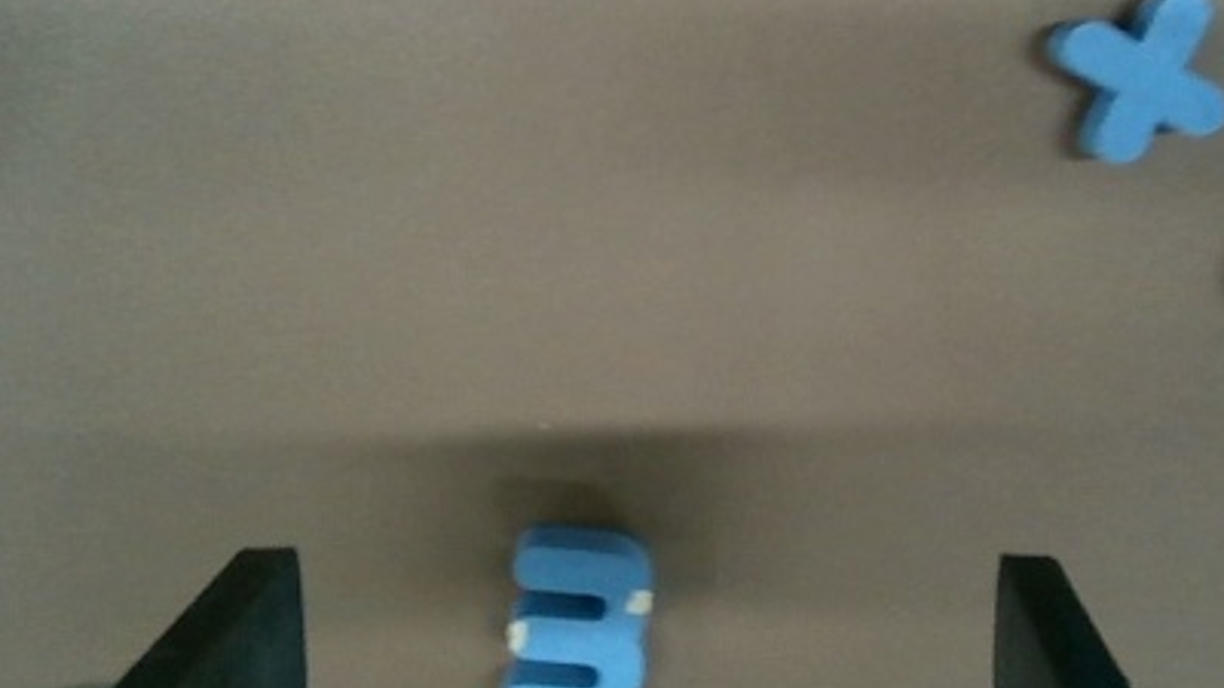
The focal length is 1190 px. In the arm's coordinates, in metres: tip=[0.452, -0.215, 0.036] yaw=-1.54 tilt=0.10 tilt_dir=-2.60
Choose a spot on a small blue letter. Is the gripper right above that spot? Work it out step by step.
Small blue letter: pixel (582, 631)
Spot straight below the gripper: (651, 486)
Gap right in the picture: about -0.013 m
Gap up in the picture: about -0.024 m
Picture right, in the arm's axes = (cos(yaw), sin(yaw)) = (cos(-1.54), sin(-1.54)) = (0.031, -1.000)
Picture up, in the arm's axes = (-sin(yaw), cos(yaw)) = (1.000, 0.031)
Move = gap right * picture right + gap up * picture up = -0.013 * (0.031, -1.000) + (-0.024) * (1.000, 0.031) = (-0.024, 0.012) m
New position = tip + move = (0.452, -0.215) + (-0.024, 0.012) = (0.428, -0.203) m
Distance to move = sqrt((-0.024)^2 + 0.012^2) = 0.027 m
Lined up (within 0.02 m)? 0.027 >= 0.02, so no
